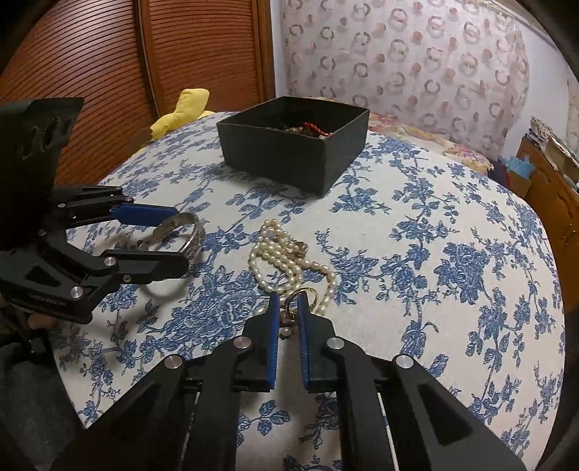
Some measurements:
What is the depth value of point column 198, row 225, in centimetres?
Point column 198, row 225 sits about 15 cm away.
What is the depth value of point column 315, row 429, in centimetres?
Point column 315, row 429 sits about 9 cm away.
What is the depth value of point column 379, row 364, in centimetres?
Point column 379, row 364 sits about 7 cm away.
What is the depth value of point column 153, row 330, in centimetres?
Point column 153, row 330 sits about 12 cm away.
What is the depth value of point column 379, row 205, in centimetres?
Point column 379, row 205 sits about 19 cm away.
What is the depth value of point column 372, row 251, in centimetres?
Point column 372, row 251 sits about 16 cm away.
